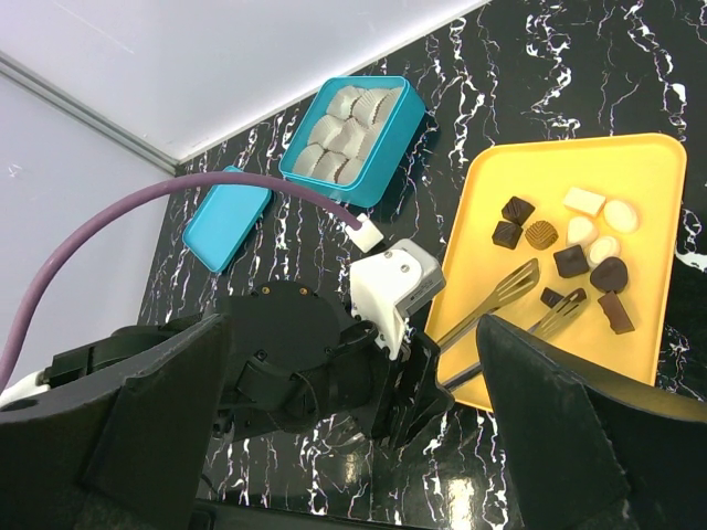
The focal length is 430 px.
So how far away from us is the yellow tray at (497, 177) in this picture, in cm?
About 52.3cm from the camera.
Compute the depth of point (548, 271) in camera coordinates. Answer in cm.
It's about 44.8cm away.
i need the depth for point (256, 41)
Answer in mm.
Its depth is about 762mm.
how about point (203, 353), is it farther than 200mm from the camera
No
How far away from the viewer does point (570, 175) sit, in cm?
Point (570, 175) sits about 47.2cm away.
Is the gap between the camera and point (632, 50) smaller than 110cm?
Yes
